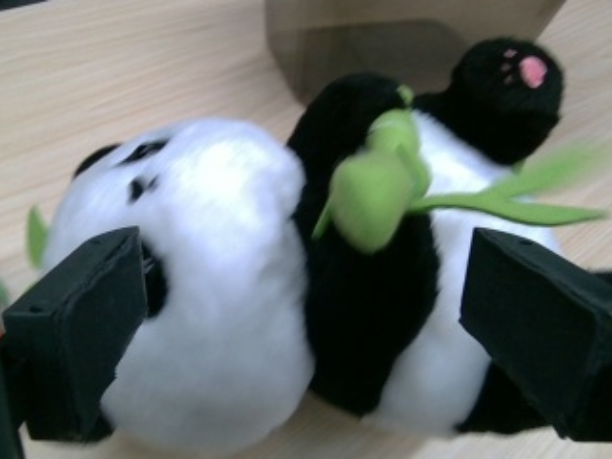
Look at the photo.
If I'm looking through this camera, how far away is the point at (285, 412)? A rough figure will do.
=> 14 centimetres, roughly.
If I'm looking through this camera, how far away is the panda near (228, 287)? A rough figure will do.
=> 12 centimetres, roughly.
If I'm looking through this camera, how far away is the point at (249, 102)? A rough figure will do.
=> 33 centimetres, roughly.
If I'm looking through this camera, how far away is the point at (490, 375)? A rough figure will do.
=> 14 centimetres, roughly.
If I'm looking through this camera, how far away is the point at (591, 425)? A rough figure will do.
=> 7 centimetres, roughly.
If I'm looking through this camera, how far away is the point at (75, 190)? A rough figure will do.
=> 14 centimetres, roughly.
